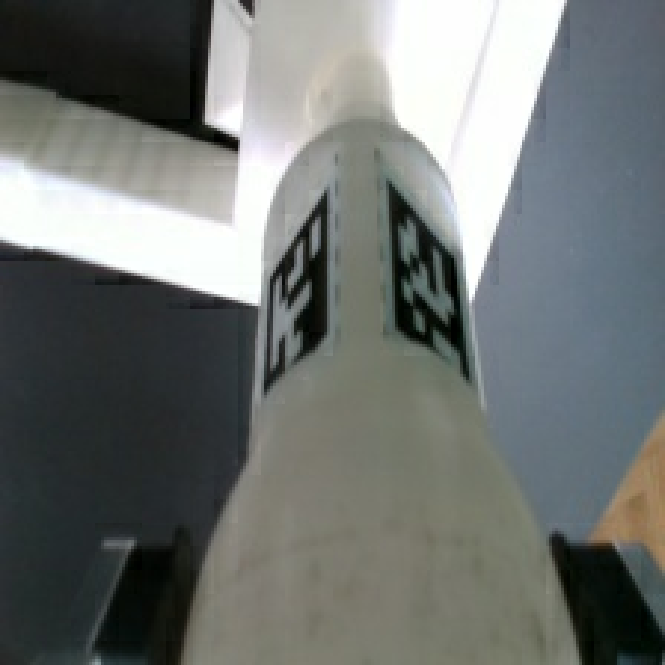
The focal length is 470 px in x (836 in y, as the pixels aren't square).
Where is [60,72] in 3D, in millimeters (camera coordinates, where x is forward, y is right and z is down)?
(180, -106, -55)

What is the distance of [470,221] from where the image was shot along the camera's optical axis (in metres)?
0.176

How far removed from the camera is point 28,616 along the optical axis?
32.1 cm

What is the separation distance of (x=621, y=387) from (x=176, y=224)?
0.234 meters

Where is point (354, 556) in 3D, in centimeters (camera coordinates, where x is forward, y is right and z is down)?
(6.0, 0.2, 1.7)

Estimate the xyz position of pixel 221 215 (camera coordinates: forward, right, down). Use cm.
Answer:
(17.4, -4.3, -2.3)

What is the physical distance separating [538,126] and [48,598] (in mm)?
336

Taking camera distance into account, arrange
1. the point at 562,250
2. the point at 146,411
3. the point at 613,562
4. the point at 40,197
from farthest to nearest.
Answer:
the point at 146,411
the point at 562,250
the point at 40,197
the point at 613,562

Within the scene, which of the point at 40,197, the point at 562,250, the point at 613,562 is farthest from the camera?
the point at 562,250

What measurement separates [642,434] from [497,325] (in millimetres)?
109

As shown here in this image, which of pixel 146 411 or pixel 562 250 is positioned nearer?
pixel 562 250

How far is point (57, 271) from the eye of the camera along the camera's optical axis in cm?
21.4

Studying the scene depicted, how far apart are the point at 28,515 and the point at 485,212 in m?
0.275

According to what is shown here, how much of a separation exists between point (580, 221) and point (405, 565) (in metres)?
0.191

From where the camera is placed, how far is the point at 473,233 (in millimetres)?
178

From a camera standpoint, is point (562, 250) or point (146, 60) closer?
point (146, 60)

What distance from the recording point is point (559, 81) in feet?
0.621

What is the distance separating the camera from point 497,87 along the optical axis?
0.157 metres

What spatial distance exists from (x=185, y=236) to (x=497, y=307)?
14.8cm

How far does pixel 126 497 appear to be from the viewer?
0.907 feet

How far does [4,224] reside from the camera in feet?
0.551

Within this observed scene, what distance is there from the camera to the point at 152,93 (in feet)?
0.605

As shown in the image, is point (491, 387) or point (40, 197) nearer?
point (40, 197)
